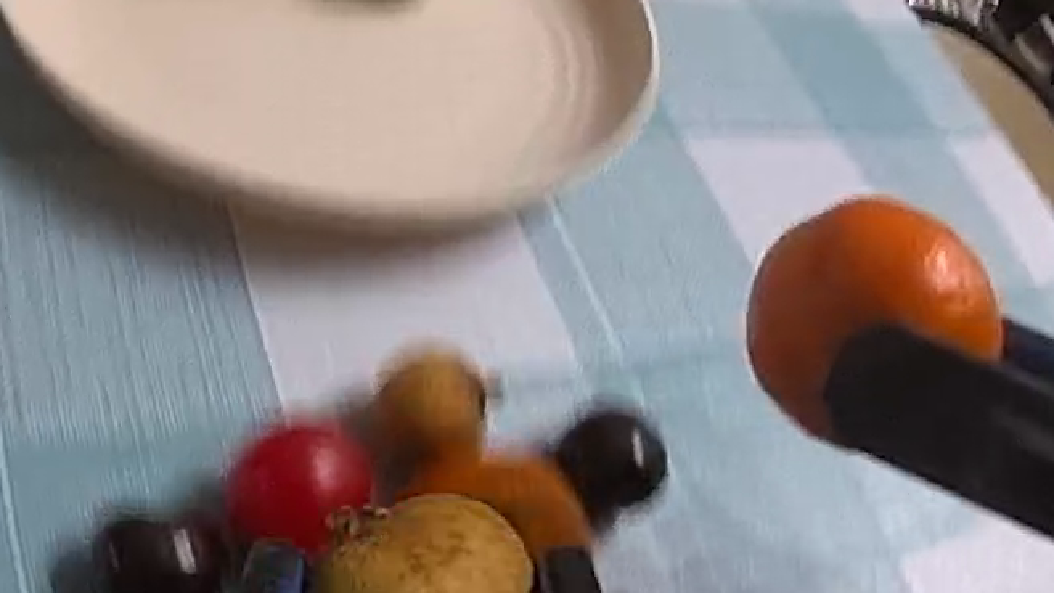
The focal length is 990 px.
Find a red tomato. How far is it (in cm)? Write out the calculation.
Pixel: (299, 474)
Edges: (241, 538), (350, 436)
Size in pixels = sqrt((350 - 241)**2 + (538 - 436)**2) = 149 px
True size ~ 3.3 cm
Depth = focal length * true size / size in pixels = 990 * 3.3 / 149 = 21.9 cm
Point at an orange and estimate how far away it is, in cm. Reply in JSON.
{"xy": [861, 264], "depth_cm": 13.9}
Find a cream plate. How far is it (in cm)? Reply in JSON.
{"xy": [317, 90], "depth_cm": 30.6}
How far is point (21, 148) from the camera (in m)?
0.266
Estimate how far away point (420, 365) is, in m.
0.236
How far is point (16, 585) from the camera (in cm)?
20.2
